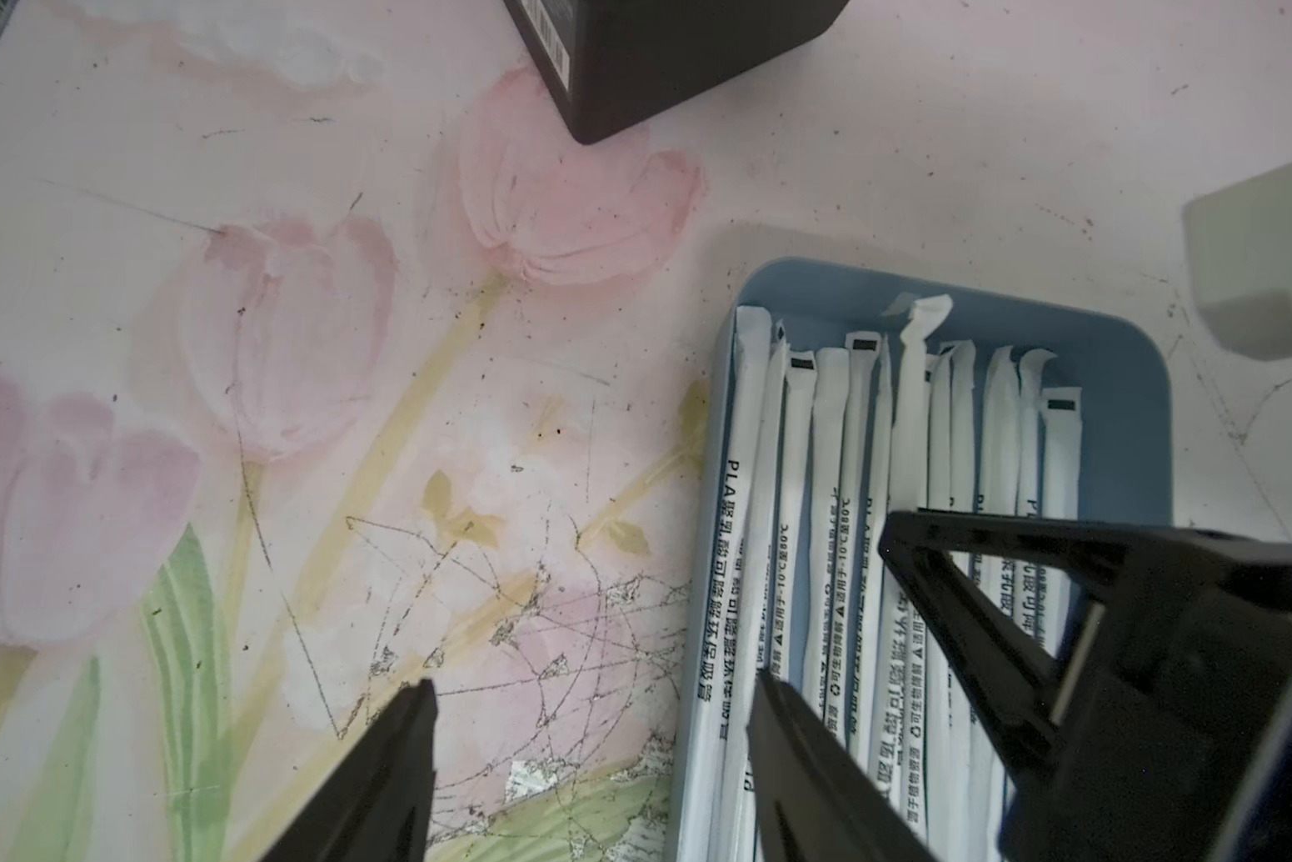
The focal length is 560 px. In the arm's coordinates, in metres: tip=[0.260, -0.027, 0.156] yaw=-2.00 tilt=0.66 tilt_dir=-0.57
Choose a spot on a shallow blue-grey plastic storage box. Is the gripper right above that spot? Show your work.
Shallow blue-grey plastic storage box: at (831, 300)
Spot straight below the gripper: (562, 597)
Offset right in the image: about 0.114 m
Offset up in the image: about 0.117 m
Image right, in the arm's axes = (cos(yaw), sin(yaw)) = (cos(-2.00), sin(-2.00)) = (-0.416, -0.909)
Image up, in the arm's axes = (-sin(yaw), cos(yaw)) = (0.909, -0.416)
Move = offset right * image right + offset up * image up = 0.114 * (-0.416, -0.909) + 0.117 * (0.909, -0.416) = (0.059, -0.152) m
Goal = tip + move = (0.260, -0.027) + (0.059, -0.152) = (0.319, -0.179) m
Distance to move = sqrt(0.059^2 + (-0.152)^2) = 0.163 m
Lined up (within 0.02 m)? 0.163 >= 0.02, so no
